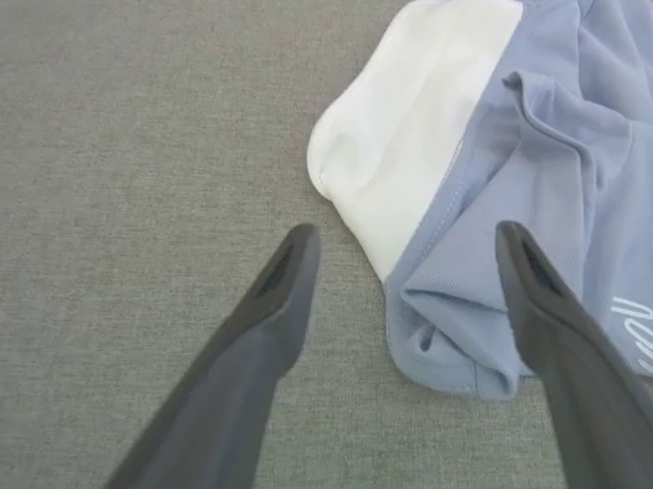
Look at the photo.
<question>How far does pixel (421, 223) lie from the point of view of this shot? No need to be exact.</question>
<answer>19 cm</answer>
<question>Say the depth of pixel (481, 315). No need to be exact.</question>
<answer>15 cm</answer>
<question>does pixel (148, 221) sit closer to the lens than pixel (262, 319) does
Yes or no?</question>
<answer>No</answer>
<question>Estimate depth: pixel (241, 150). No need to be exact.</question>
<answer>22 cm</answer>
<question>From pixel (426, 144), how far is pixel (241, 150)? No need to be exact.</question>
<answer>9 cm</answer>
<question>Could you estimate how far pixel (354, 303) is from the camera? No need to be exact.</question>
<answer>19 cm</answer>
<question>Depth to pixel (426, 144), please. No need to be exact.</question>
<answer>21 cm</answer>
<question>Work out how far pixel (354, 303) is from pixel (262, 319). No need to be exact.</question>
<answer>10 cm</answer>
